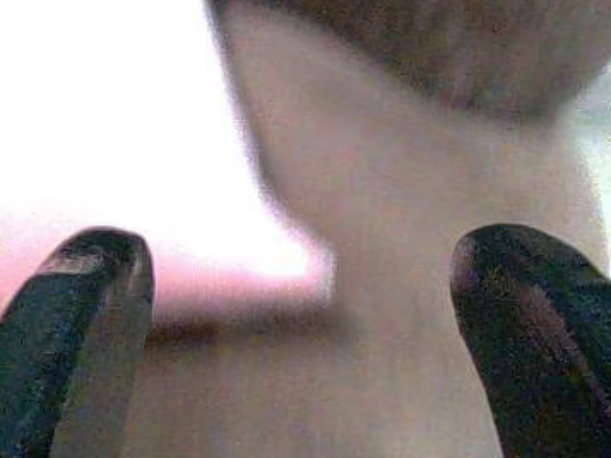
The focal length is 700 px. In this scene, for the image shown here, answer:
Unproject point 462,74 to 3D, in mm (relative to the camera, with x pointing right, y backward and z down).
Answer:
(109, -495, -108)

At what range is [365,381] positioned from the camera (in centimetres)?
35.6

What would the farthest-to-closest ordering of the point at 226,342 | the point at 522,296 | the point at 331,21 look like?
the point at 331,21 → the point at 226,342 → the point at 522,296

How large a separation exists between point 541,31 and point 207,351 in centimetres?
34.1

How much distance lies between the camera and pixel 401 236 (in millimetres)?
397

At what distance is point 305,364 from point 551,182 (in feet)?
0.693

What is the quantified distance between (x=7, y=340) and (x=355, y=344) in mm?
303

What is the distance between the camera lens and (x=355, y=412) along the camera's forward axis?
350mm

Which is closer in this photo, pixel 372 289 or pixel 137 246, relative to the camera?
pixel 137 246

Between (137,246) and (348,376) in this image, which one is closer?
(137,246)

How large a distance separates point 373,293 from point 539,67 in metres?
0.247

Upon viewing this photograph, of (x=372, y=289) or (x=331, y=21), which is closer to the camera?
(x=372, y=289)

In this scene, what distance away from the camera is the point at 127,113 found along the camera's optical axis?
323mm

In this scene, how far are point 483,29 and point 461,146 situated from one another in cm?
12.6

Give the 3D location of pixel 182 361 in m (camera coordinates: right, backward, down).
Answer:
(-0.059, -0.334, 0.063)

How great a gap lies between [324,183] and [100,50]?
0.144m

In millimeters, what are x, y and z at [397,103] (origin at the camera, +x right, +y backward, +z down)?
(60, -463, -83)

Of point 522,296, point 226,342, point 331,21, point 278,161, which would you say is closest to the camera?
point 522,296

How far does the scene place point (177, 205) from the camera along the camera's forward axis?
11.64 inches

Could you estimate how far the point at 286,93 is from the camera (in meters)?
0.453

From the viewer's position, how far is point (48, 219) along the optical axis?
27.8cm

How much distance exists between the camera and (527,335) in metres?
0.082

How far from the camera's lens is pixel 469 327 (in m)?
0.107
